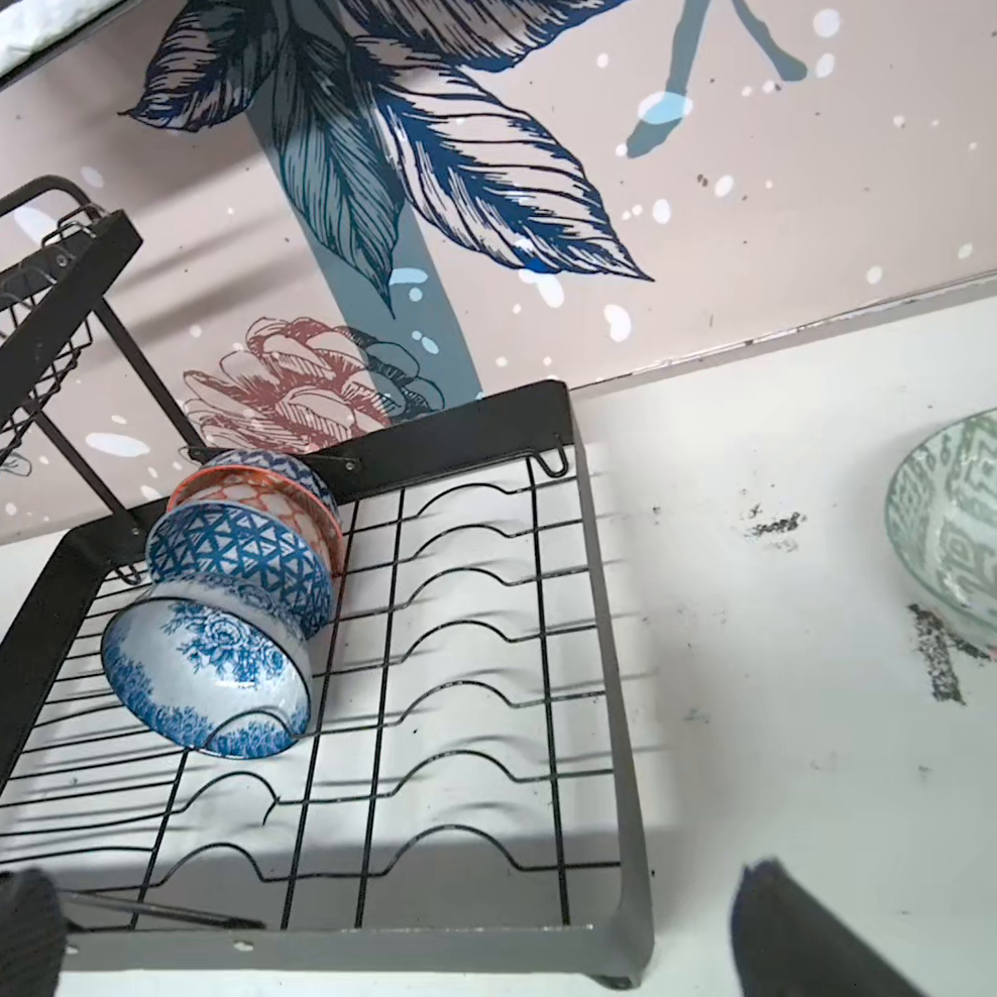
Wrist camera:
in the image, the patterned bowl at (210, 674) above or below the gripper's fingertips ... Above
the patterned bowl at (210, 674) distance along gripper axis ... 27.0 cm
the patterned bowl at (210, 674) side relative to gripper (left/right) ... Left
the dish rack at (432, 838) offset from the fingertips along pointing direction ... 16.7 cm
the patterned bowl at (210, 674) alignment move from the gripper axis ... 11.1 cm to the left and 18.4 cm down
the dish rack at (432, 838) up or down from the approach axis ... Down
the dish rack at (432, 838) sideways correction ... 1.9 cm to the right
